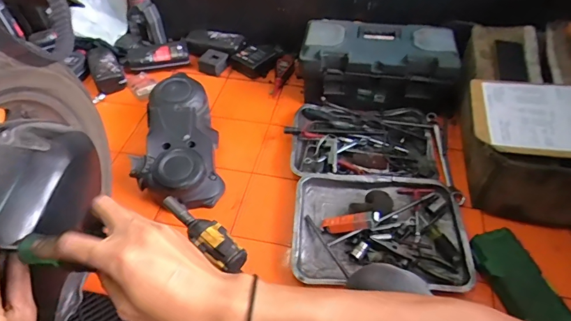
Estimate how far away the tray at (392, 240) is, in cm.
94.1
